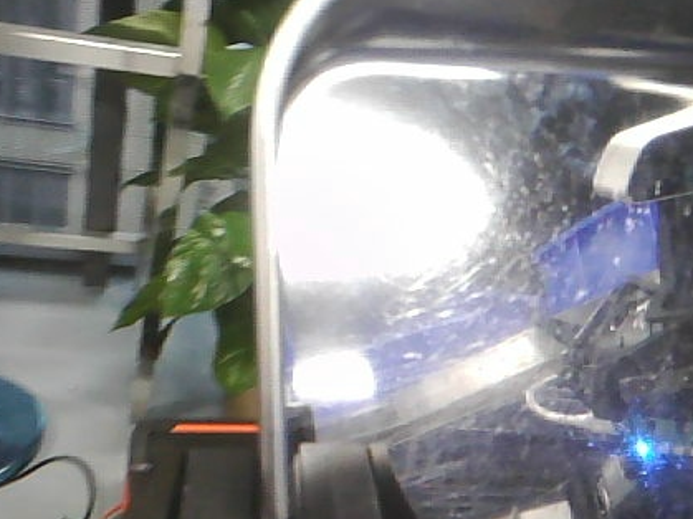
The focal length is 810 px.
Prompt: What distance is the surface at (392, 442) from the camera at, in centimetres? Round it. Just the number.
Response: 17

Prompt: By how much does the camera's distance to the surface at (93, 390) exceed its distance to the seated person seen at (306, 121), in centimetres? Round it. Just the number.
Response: can't see any seated person

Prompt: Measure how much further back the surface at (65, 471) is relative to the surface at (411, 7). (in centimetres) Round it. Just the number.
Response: 122

